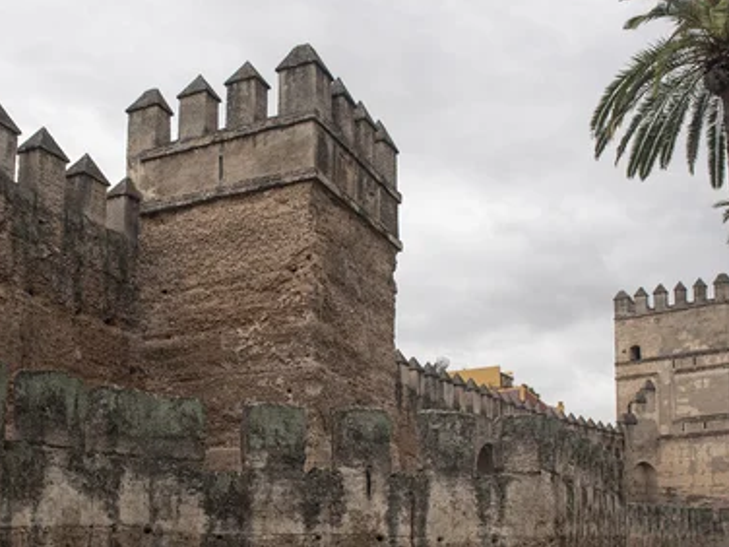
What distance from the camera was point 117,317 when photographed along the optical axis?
1269 cm

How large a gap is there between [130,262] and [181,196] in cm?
106

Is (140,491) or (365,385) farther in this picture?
(365,385)

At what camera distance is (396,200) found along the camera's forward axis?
595 inches

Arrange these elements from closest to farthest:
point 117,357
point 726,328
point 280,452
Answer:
1. point 280,452
2. point 117,357
3. point 726,328

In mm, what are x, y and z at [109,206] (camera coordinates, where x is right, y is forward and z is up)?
(-3323, 13381, 874)

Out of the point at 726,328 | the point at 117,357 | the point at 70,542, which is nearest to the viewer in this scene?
the point at 70,542

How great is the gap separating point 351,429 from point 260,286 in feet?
9.94

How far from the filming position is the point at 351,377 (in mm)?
12900

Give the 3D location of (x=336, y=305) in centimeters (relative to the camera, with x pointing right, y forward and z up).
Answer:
(-35, 1269, -39)

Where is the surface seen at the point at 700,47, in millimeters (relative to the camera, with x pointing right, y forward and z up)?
(4857, 15568, 3264)

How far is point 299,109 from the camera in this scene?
12709 millimetres

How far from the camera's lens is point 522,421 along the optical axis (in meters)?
10.7

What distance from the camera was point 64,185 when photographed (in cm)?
1203

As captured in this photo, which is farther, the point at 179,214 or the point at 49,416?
the point at 179,214

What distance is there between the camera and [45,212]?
11.7 meters

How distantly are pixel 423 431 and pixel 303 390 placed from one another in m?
2.07

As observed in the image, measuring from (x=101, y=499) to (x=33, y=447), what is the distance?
83cm

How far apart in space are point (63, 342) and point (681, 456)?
33.4 meters

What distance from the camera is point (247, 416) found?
959 cm

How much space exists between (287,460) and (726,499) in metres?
33.6

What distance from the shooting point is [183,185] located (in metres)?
13.2

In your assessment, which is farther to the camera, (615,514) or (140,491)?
(615,514)
